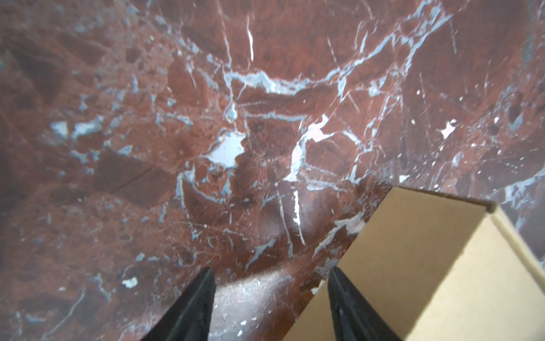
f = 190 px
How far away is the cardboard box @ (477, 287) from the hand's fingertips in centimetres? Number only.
9

